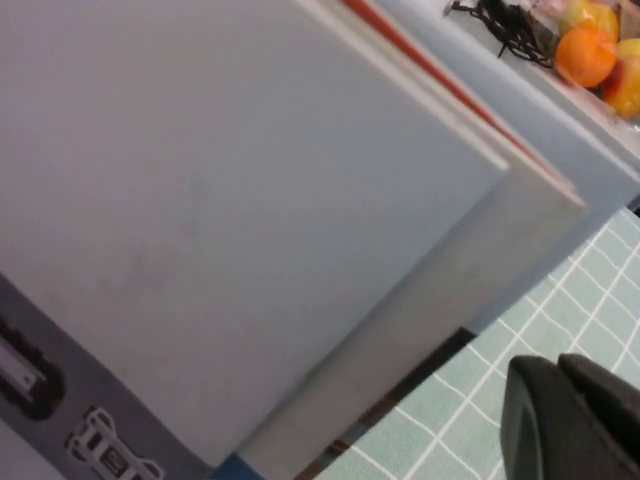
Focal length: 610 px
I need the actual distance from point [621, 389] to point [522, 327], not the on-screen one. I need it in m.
~0.477 meters
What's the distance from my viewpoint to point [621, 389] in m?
~0.099 meters
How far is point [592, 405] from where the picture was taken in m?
~0.095 meters
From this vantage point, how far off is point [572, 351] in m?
~0.561 meters
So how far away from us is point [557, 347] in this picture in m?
~0.556 meters
